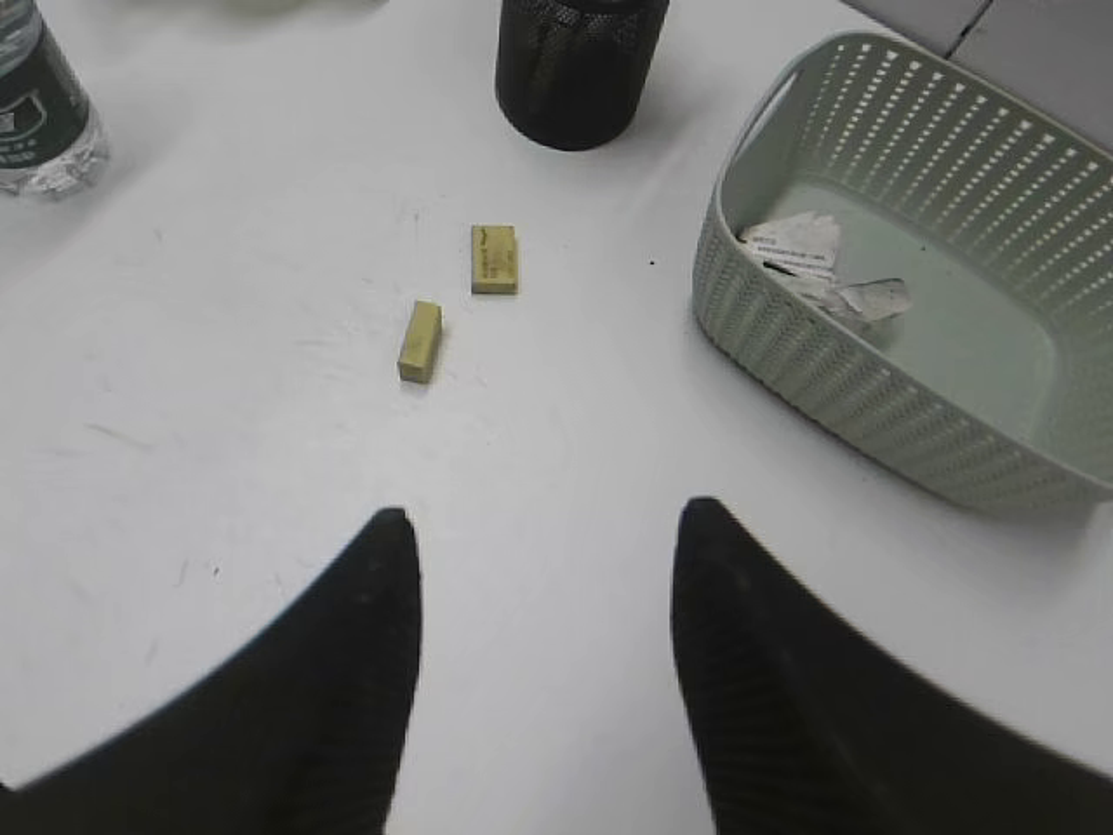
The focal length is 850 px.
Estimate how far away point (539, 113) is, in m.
0.431
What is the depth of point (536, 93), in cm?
42.2
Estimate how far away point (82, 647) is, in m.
0.331
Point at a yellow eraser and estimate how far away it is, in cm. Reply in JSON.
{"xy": [423, 334], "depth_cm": 37.5}
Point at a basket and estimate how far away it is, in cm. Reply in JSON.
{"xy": [960, 195], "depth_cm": 42.4}
